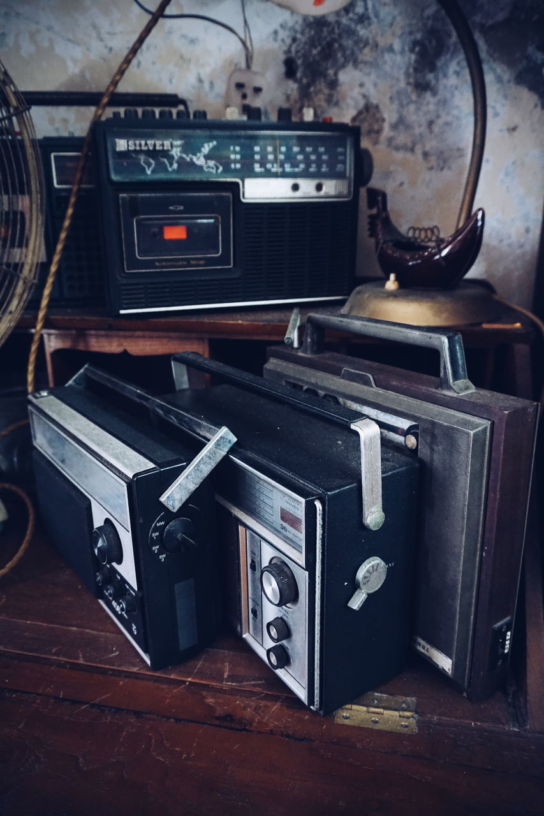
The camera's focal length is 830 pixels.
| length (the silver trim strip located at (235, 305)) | 26.6 cm |
